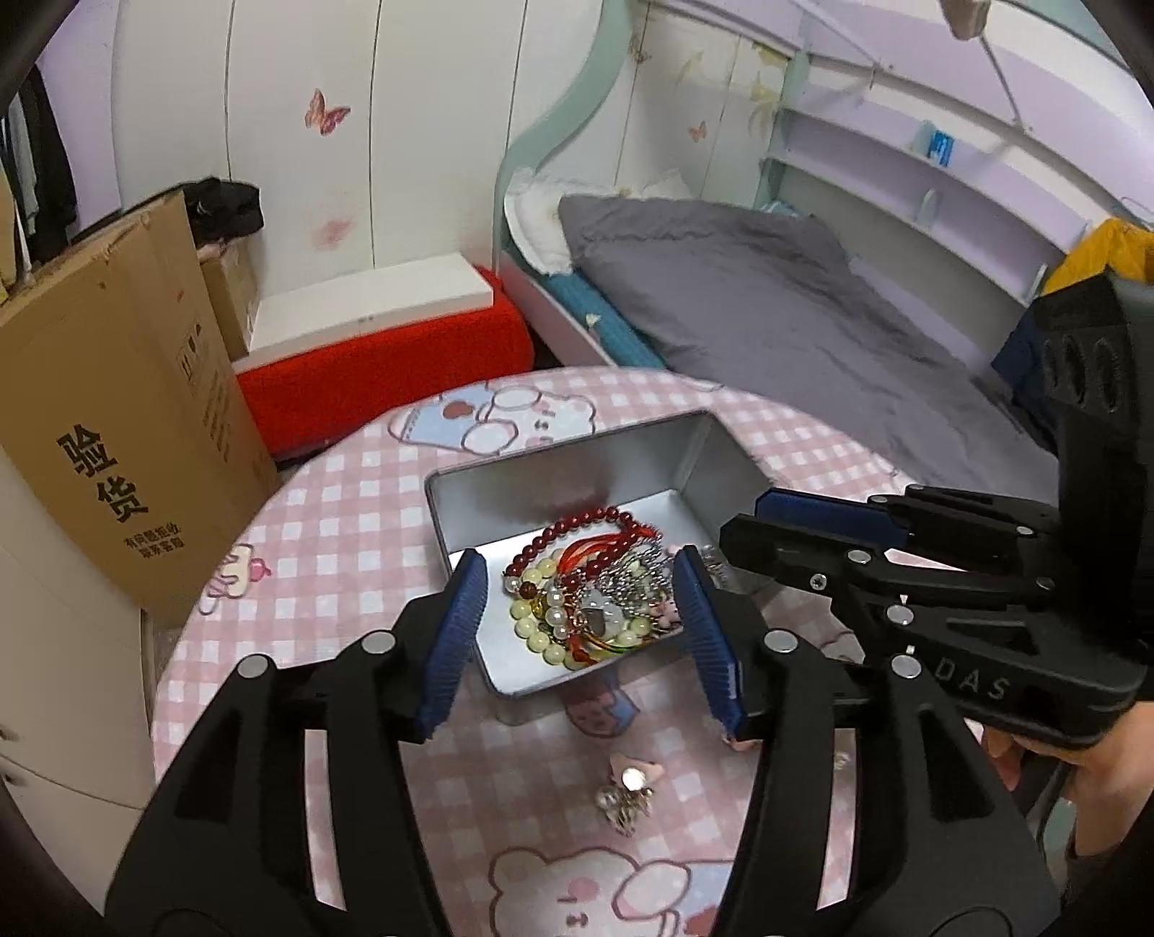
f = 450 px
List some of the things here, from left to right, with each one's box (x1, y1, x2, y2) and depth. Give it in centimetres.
- cardboard box: [201, 240, 259, 361]; 69.2 cm
- red stool: [238, 270, 534, 458]; 92.2 cm
- silver metal box: [426, 412, 772, 703]; 24.8 cm
- bed: [494, 0, 1063, 502]; 94.6 cm
- white pillow: [503, 168, 693, 275]; 113.5 cm
- dark red bead bracelet: [504, 507, 658, 587]; 21.9 cm
- gray blanket: [560, 196, 1057, 503]; 92.6 cm
- silver chain: [586, 541, 671, 618]; 20.3 cm

